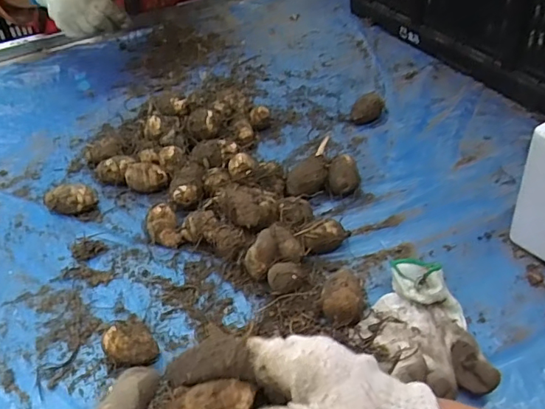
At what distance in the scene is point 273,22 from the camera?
1012 mm

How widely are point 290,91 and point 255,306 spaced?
43.2 cm

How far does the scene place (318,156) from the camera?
0.612m

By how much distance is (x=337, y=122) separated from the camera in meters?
0.733

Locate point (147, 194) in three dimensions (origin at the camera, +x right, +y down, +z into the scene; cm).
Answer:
(-15.5, -1.2, 62.4)

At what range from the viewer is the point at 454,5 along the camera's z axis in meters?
0.792

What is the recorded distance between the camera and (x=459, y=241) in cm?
54.4

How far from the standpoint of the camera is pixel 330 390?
0.291m

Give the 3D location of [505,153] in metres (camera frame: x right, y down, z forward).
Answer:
(0.308, -0.067, 0.651)

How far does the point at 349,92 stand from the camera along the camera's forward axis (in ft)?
2.592

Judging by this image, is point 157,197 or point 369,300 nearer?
point 369,300

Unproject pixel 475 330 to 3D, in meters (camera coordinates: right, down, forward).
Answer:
(0.188, 0.117, 0.456)

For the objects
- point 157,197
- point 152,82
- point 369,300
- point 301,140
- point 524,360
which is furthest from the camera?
point 152,82

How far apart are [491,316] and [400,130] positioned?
32.1 centimetres

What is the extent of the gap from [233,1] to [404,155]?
63.7 centimetres

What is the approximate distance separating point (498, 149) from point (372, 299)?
31.7 cm

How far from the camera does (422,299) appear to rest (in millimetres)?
458

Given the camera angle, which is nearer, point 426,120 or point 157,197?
point 157,197

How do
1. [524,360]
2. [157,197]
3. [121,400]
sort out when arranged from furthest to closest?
[157,197], [524,360], [121,400]

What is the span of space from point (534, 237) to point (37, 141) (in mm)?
662

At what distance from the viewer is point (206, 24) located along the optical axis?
100.4cm

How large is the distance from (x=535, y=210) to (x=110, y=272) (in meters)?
0.442

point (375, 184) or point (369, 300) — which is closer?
point (369, 300)
